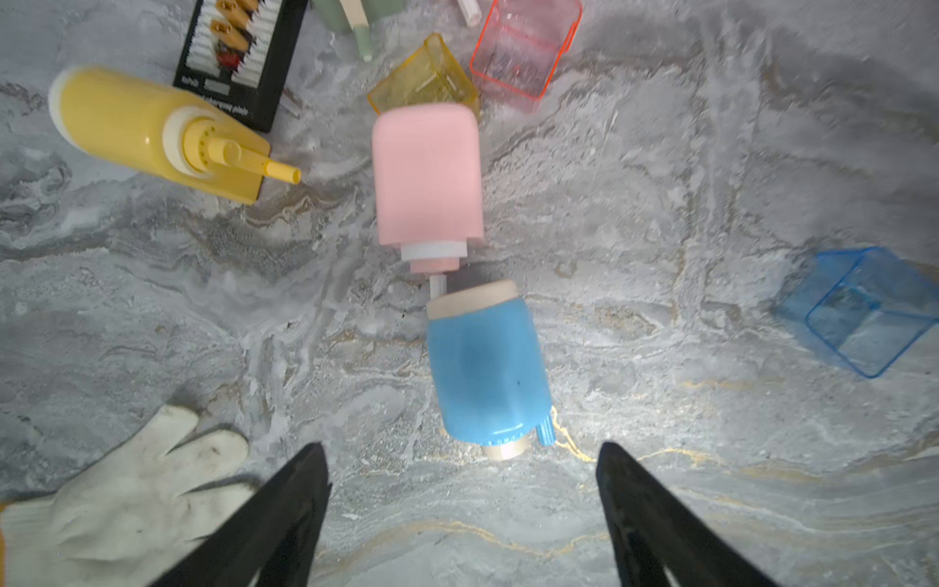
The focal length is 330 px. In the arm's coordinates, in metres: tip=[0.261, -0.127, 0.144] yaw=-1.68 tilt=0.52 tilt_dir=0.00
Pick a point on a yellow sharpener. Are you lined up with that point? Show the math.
Yellow sharpener: at (152, 133)
Going straight down, the gripper lands at: (471, 402)
Gap right in the image ≈ -0.158 m
Gap up in the image ≈ 0.121 m
Image right, in the arm's axes = (cos(yaw), sin(yaw)) = (cos(-1.68), sin(-1.68)) = (-0.109, -0.994)
Image up, in the arm's axes = (-sin(yaw), cos(yaw)) = (0.994, -0.109)
Move = gap right × image right + gap up × image up = -0.158 × (-0.109, -0.994) + 0.121 × (0.994, -0.109) = (0.137, 0.144) m
Goal = tip + move = (0.261, -0.127) + (0.137, 0.144) = (0.398, 0.017) m
Distance to move = √(0.137² + 0.144²) = 0.199 m
Lined up (within 0.02 m)? 0.199 ≥ 0.02, so no
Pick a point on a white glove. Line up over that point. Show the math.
White glove: at (116, 497)
Going straight down, the gripper lands at: (471, 402)
Gap right in the image ≈ -0.269 m
Gap up in the image ≈ -0.095 m
Image right, in the arm's axes = (cos(yaw), sin(yaw)) = (cos(-1.68), sin(-1.68)) = (-0.109, -0.994)
Image up, in the arm's axes = (-sin(yaw), cos(yaw)) = (0.994, -0.109)
Move = gap right × image right + gap up × image up = -0.269 × (-0.109, -0.994) + (-0.095) × (0.994, -0.109) = (-0.065, 0.278) m
Goal = tip + move = (0.261, -0.127) + (-0.065, 0.278) = (0.196, 0.151) m
Distance to move = √((-0.065)² + 0.278²) = 0.285 m
Lined up before moving (within 0.02 m)? 0.285 ≥ 0.02, so no
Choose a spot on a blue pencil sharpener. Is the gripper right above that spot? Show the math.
Blue pencil sharpener: at (487, 365)
Going straight down, the gripper lands at: (471, 402)
Gap right in the image ≈ 0.008 m
Gap up in the image ≈ 0.016 m
Image right, in the arm's axes = (cos(yaw), sin(yaw)) = (cos(-1.68), sin(-1.68)) = (-0.109, -0.994)
Image up, in the arm's axes = (-sin(yaw), cos(yaw)) = (0.994, -0.109)
Move = gap right × image right + gap up × image up = 0.008 × (-0.109, -0.994) + 0.016 × (0.994, -0.109) = (0.015, -0.010) m
Goal = tip + move = (0.261, -0.127) + (0.015, -0.010) = (0.276, -0.137) m
Distance to move = √(0.015² + (-0.010)²) = 0.018 m
Lined up (within 0.02 m)? 0.018 < 0.02, so yes
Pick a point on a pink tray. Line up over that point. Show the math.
Pink tray: at (524, 50)
Going straight down, the gripper lands at: (471, 402)
Gap right in the image ≈ 0.037 m
Gap up in the image ≈ 0.205 m
Image right, in the arm's axes = (cos(yaw), sin(yaw)) = (cos(-1.68), sin(-1.68)) = (-0.109, -0.994)
Image up, in the arm's axes = (-sin(yaw), cos(yaw)) = (0.994, -0.109)
Move = gap right × image right + gap up × image up = 0.037 × (-0.109, -0.994) + 0.205 × (0.994, -0.109) = (0.200, -0.059) m
Goal = tip + move = (0.261, -0.127) + (0.200, -0.059) = (0.461, -0.186) m
Distance to move = √(0.200² + (-0.059)²) = 0.209 m
Lined up before moving (within 0.02 m)? 0.209 ≥ 0.02, so no
